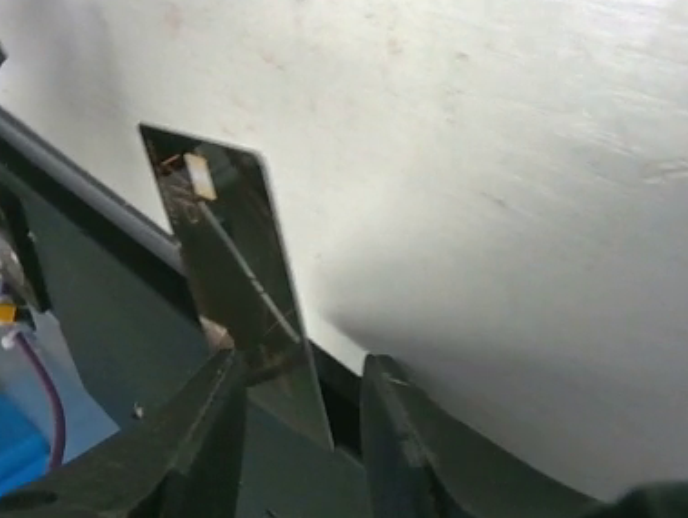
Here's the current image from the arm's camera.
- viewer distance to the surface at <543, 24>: 0.09 m
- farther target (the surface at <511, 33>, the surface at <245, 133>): The surface at <245, 133>
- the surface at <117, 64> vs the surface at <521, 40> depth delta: 0.09 m
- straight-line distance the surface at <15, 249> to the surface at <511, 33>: 0.29 m
